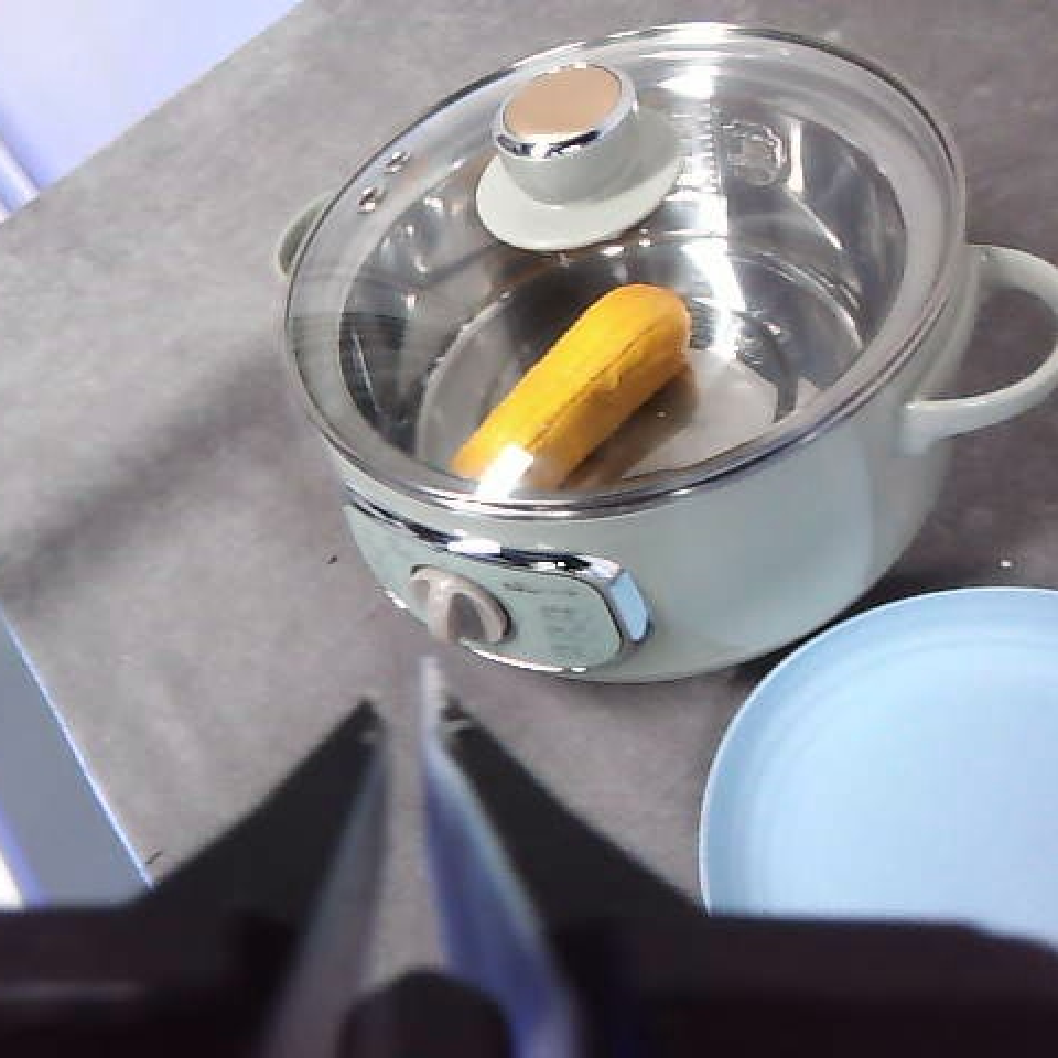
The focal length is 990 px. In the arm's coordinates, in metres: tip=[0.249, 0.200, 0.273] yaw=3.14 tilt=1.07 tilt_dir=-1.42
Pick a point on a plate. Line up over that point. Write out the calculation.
Plate: at (922, 772)
Spot straight below the gripper: below the image
Gap right in the image ≈ 0.121 m
Gap up in the image ≈ 0.089 m
Image right, in the arm's axes = (cos(yaw), sin(yaw)) = (cos(3.14), sin(3.14)) = (-1.000, 0.002)
Image up, in the arm's axes = (-sin(yaw), cos(yaw)) = (-0.002, -1.000)
Move = gap right × image right + gap up × image up = 0.121 × (-1.000, 0.002) + 0.089 × (-0.002, -1.000) = (-0.121, -0.089) m
Target = tip + move = (0.249, 0.200) + (-0.121, -0.089) = (0.128, 0.111) m
Distance to move = √((-0.121)² + (-0.089)²) = 0.150 m
Lined up before the move (within 0.02 m)? 0.150 ≥ 0.02, so no
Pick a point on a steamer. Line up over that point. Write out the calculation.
Steamer: at (657, 397)
Spot straight below the gripper: below the image
Gap right in the image ≈ 0.056 m
Gap up in the image ≈ 0.239 m
Image right, in the arm's axes = (cos(yaw), sin(yaw)) = (cos(3.14), sin(3.14)) = (-1.000, 0.002)
Image up, in the arm's axes = (-sin(yaw), cos(yaw)) = (-0.002, -1.000)
Move = gap right × image right + gap up × image up = 0.056 × (-1.000, 0.002) + 0.239 × (-0.002, -1.000) = (-0.056, -0.239) m
Target = tip + move = (0.249, 0.200) + (-0.056, -0.239) = (0.193, -0.039) m
Distance to move = √((-0.056)² + (-0.239)²) = 0.245 m
Lined up before the move (within 0.02 m)? 0.245 ≥ 0.02, so no
